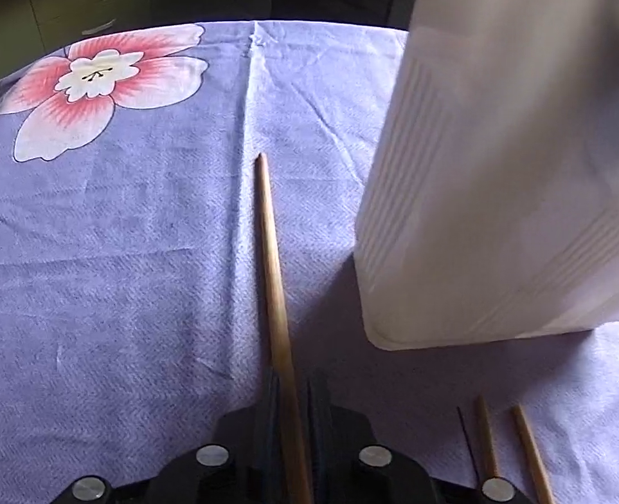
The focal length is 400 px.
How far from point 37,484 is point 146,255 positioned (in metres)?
0.105

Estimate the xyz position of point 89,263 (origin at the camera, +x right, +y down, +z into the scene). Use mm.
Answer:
(-94, 4, 152)

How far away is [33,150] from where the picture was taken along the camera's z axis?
0.185 metres

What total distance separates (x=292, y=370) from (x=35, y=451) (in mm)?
106

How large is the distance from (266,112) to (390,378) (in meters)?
0.153

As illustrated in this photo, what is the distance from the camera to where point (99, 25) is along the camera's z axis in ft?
4.138

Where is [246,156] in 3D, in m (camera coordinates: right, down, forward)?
(-0.031, -0.048, 0.191)

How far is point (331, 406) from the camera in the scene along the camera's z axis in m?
0.098

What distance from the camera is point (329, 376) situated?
0.456 feet

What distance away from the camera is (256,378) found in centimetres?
13.5

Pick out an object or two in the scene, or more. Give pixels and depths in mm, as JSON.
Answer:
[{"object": "purple tablecloth", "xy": [101, 280], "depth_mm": 149}, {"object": "wooden chopstick", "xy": [272, 261], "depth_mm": 158}, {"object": "white utensil holder", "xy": [551, 152], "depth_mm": 53}]

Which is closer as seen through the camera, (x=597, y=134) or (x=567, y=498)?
(x=597, y=134)

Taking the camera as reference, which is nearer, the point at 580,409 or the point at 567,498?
the point at 567,498

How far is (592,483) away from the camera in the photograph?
0.397 ft

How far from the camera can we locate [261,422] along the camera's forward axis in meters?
0.091

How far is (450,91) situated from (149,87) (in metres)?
0.211

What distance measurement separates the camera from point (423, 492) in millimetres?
63

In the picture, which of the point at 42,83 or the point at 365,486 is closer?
the point at 365,486
